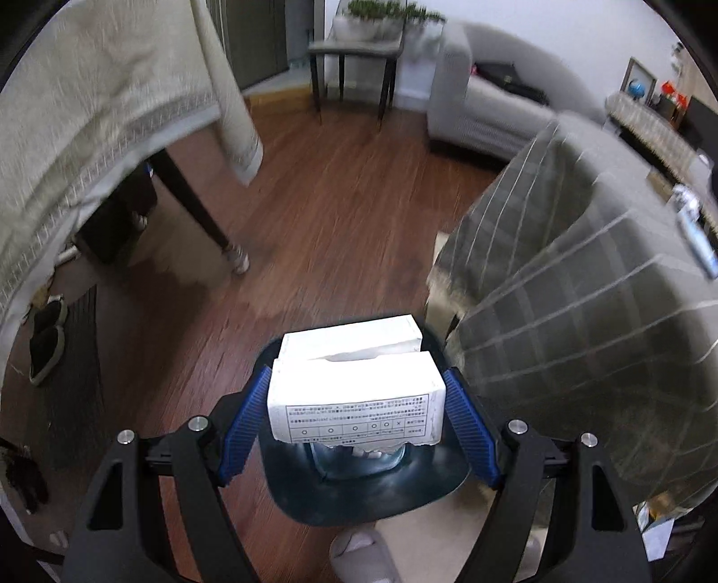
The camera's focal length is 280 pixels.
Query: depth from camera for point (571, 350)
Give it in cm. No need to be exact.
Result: About 14 cm.
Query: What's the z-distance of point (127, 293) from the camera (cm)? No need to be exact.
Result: About 64 cm.
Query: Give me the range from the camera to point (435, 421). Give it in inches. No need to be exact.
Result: About 4 in.
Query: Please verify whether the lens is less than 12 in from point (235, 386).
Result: No.
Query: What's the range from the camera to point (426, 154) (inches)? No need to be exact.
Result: About 41 in.
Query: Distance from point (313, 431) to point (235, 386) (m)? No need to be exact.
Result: About 0.52 m.
